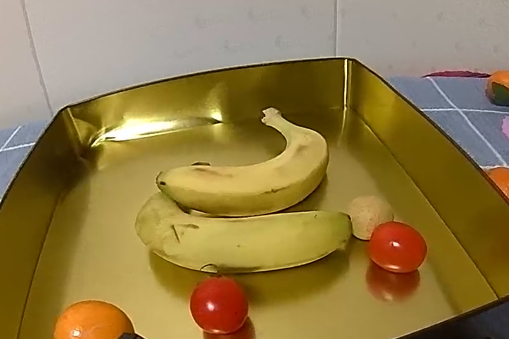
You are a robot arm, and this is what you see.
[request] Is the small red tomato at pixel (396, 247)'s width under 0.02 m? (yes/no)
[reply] No
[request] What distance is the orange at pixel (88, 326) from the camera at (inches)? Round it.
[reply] 6 in
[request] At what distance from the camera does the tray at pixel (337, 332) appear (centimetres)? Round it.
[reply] 18 cm
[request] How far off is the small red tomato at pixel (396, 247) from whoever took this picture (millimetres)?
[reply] 199 mm
